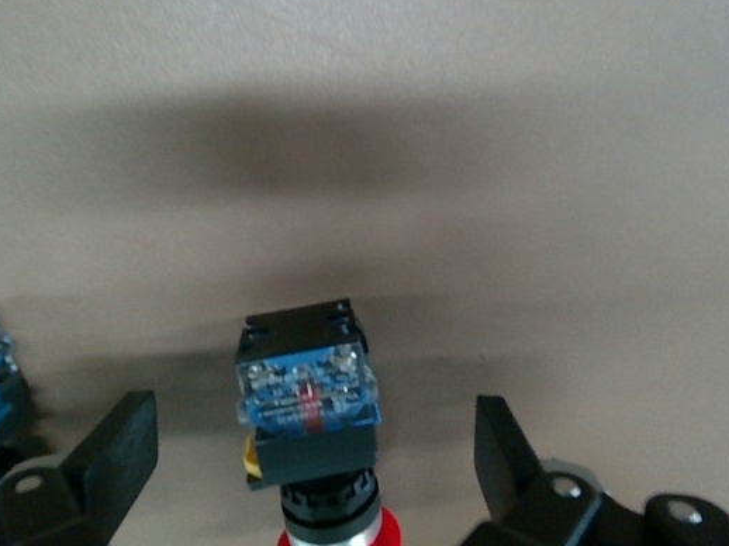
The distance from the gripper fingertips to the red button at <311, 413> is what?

2.4cm

